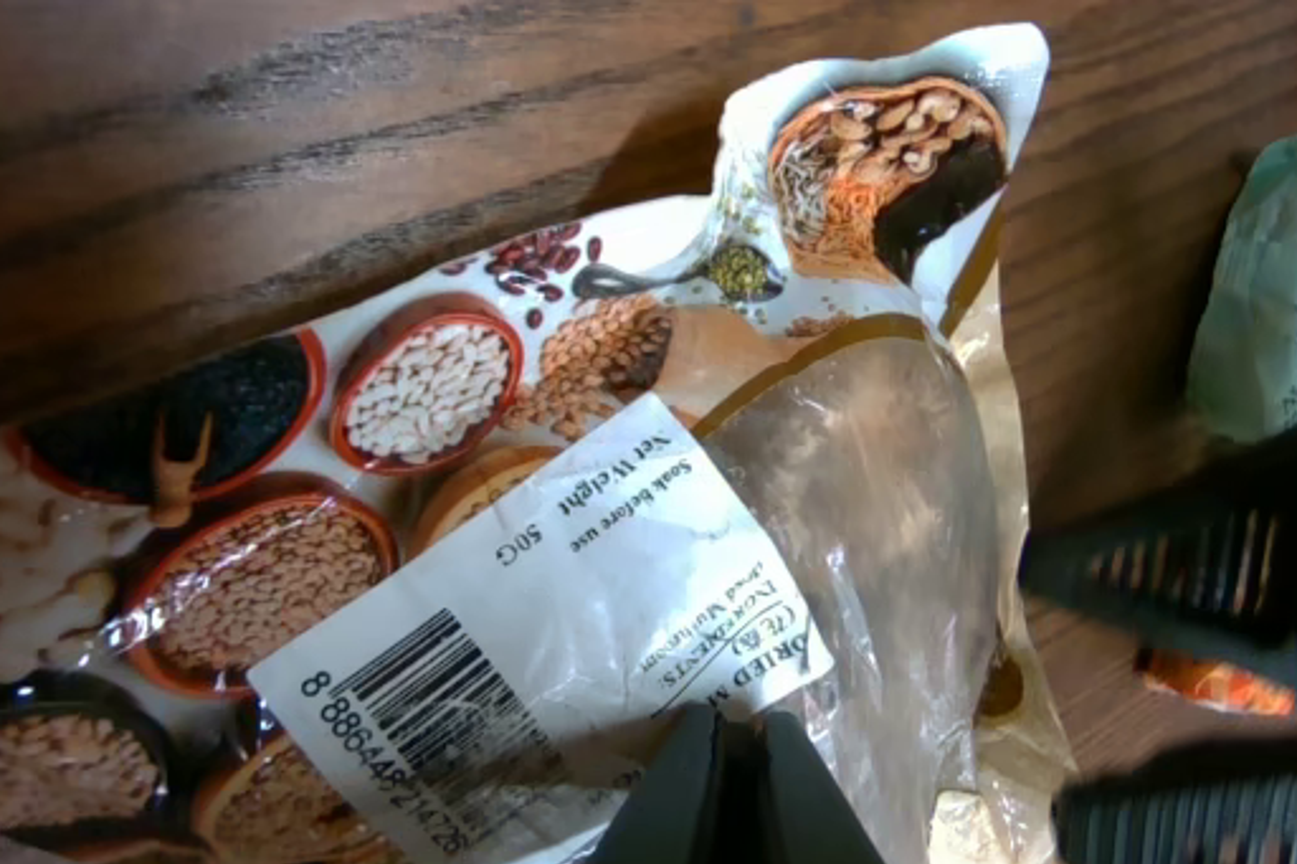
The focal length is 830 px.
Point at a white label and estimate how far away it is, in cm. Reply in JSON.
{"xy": [601, 609], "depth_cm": 9.7}
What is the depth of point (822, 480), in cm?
11.1
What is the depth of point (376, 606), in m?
0.090
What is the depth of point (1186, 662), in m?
0.231
